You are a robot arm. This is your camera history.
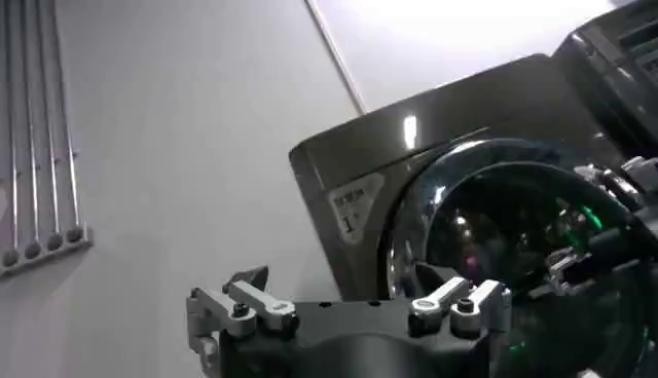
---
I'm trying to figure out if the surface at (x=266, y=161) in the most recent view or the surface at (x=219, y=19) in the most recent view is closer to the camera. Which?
I'd say the surface at (x=266, y=161) in the most recent view.

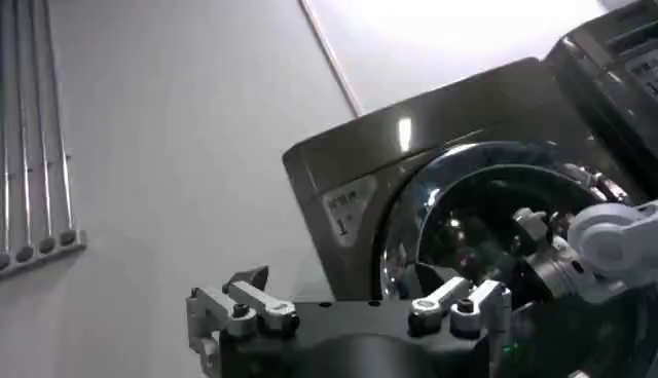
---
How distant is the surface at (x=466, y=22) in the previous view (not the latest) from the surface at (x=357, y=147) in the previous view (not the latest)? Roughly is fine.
roughly 5ft

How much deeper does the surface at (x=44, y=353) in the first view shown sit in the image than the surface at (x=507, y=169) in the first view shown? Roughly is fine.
It's 2ft deeper.

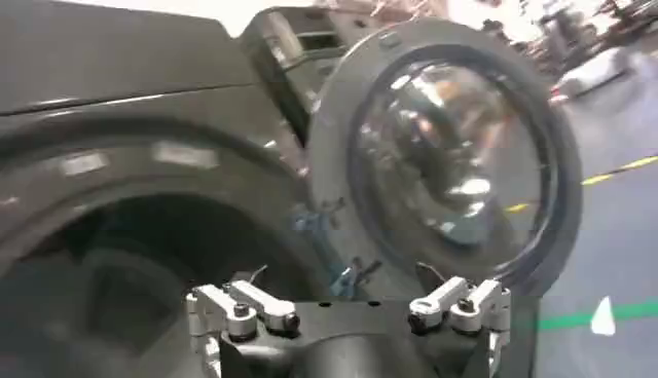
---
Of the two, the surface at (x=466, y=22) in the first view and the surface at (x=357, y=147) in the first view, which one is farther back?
The surface at (x=466, y=22) in the first view lies farther out.

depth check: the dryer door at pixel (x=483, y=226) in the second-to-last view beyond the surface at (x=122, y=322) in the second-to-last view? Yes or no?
No.

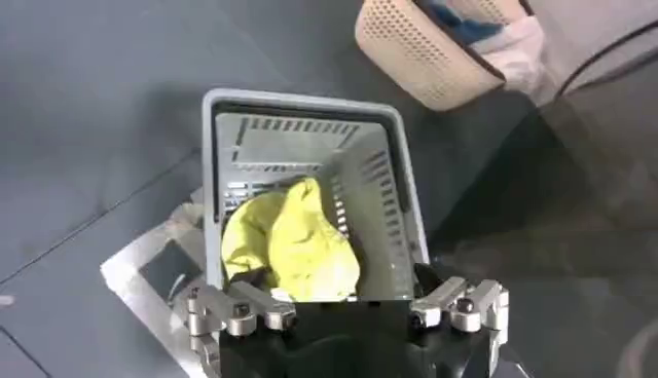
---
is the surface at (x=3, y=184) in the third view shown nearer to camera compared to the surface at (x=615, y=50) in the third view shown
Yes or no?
Yes.

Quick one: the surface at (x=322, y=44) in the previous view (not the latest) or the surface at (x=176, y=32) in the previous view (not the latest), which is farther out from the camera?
My answer is the surface at (x=322, y=44) in the previous view (not the latest).

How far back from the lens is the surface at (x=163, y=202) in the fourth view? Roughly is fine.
About 2ft.

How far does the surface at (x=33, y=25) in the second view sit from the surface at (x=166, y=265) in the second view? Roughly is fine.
I'd say 6ft.

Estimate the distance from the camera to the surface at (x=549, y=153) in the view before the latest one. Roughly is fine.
Estimated at 2ft.

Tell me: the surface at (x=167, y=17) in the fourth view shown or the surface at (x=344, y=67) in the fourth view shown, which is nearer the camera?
That would be the surface at (x=167, y=17) in the fourth view shown.

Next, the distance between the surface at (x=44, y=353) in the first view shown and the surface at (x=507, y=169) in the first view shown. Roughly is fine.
Estimated: 6ft.

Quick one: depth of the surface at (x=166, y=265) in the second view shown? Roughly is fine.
Approximately 5ft.

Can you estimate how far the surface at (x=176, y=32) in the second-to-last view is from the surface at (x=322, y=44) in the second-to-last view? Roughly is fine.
1ft or so.

